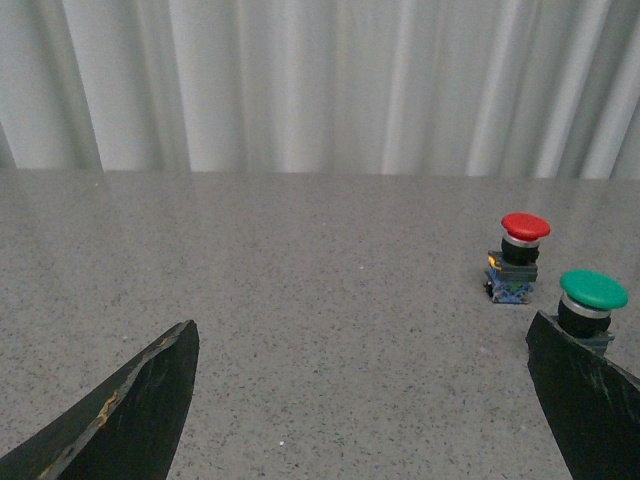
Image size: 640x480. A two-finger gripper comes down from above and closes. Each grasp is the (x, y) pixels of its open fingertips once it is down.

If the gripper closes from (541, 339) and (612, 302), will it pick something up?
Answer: Yes

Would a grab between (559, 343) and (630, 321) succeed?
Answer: Yes

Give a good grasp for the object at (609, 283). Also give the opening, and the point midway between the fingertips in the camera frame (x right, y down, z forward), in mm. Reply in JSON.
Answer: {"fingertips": [[533, 303], [632, 340]], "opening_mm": 60, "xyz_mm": [179, 51, 272]}

